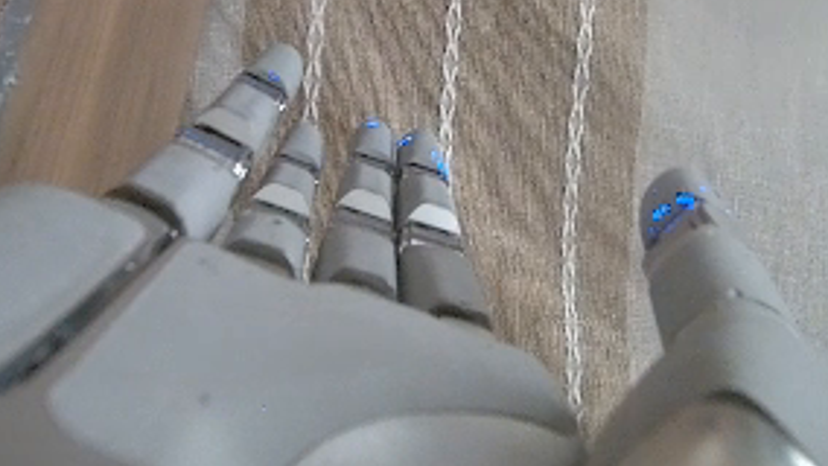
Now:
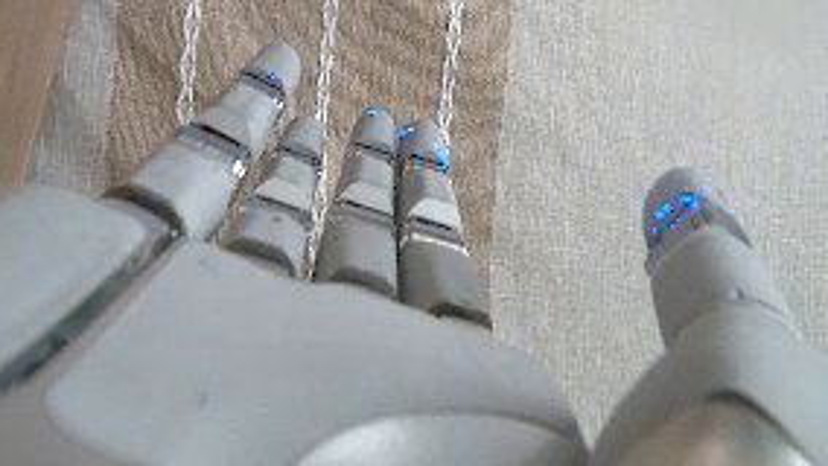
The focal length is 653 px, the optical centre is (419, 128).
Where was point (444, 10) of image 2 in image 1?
[574, 14]
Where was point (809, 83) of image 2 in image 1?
out of view
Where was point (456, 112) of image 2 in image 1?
[588, 123]
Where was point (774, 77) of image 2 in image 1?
out of view
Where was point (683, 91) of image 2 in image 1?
out of view
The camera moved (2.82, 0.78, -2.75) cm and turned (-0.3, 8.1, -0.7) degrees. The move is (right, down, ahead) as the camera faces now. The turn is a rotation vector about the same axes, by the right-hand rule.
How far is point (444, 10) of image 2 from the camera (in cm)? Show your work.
Same point in image 1: (574, 14)
Lens distortion: small, but non-square pixels can throw off triangulation
Estimated depth ~ 55.7 cm
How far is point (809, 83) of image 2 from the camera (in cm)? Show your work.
Same point in image 1: out of view, so can't triangulate
Estimated depth ~ 65.3 cm
